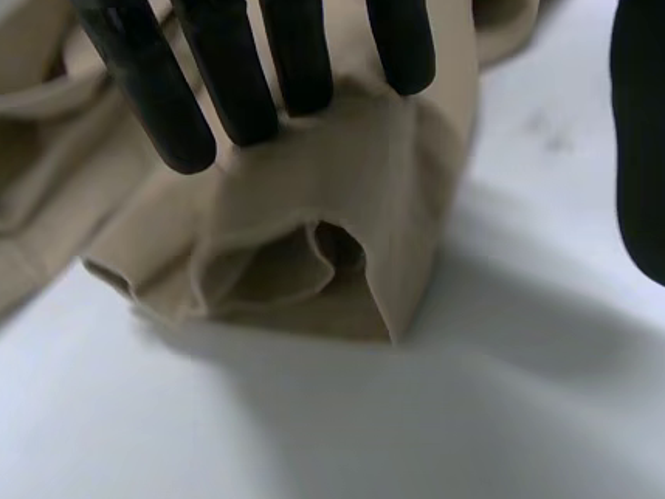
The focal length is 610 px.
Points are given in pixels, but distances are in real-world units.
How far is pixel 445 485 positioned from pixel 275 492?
0.044m

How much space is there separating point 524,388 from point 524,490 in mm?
26

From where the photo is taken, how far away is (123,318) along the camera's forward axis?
0.212m

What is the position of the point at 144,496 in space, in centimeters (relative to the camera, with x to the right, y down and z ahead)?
(-5.0, 6.7, 17.1)

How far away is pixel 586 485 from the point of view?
136mm

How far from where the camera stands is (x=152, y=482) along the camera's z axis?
173 mm

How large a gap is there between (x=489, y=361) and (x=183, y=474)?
89 mm

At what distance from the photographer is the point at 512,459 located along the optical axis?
0.145m

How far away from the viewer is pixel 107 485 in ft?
0.584

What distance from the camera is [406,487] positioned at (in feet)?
0.487

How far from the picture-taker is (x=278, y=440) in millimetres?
167

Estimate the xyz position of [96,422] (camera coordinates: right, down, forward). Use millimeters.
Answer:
(-72, 53, 194)

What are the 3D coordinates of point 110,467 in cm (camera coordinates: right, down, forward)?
(-6.3, 6.2, 18.2)

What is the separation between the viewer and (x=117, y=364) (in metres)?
0.201

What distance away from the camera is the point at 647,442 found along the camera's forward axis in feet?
0.453
